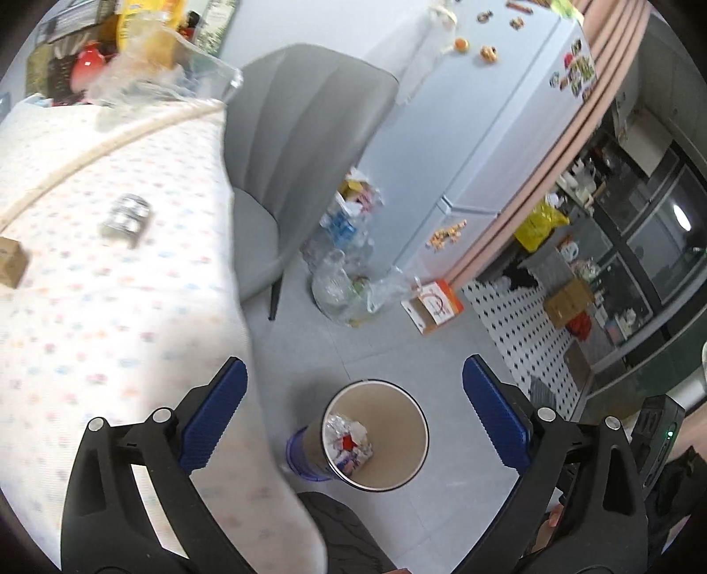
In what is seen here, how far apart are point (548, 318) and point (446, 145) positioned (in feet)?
6.650

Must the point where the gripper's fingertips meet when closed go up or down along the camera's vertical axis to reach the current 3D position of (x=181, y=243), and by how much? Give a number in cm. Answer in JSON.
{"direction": "up", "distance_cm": 6.7}

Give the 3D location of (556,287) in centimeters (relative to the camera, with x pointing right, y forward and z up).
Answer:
(208.2, 222.4, -4.9)

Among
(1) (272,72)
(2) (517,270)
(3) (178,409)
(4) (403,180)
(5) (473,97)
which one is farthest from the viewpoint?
(2) (517,270)

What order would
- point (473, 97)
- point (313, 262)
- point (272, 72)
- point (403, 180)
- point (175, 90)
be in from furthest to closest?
1. point (313, 262)
2. point (403, 180)
3. point (473, 97)
4. point (272, 72)
5. point (175, 90)

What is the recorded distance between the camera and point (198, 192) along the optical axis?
236 millimetres

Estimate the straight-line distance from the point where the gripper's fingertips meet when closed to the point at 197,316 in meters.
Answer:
0.114

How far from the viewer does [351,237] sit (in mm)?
1022

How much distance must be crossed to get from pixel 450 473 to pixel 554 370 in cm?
132.3

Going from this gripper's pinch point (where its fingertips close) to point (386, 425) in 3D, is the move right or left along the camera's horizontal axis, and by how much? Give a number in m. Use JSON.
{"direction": "right", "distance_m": 0.085}

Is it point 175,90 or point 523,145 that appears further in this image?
point 523,145

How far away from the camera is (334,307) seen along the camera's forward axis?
1050 mm

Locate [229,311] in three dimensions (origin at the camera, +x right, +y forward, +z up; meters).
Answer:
(-0.092, 0.187, -0.021)

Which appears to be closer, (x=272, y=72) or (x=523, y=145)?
(x=272, y=72)

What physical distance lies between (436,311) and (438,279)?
22.0 cm

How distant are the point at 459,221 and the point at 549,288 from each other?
2.116 meters

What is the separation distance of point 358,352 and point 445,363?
453 millimetres

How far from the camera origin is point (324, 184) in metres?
0.508

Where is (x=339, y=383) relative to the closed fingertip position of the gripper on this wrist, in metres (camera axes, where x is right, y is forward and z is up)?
(-0.050, 0.827, -0.339)

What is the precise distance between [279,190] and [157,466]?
0.692 metres

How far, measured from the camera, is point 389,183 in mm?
1074

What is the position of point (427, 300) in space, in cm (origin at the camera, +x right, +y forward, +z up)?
(34.7, 124.6, -8.0)

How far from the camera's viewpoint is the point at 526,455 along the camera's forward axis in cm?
5.5

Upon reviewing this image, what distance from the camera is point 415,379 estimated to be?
109.2cm

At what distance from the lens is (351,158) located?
1.556 ft

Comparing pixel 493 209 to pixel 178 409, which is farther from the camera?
pixel 493 209

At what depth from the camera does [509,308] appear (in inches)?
68.83
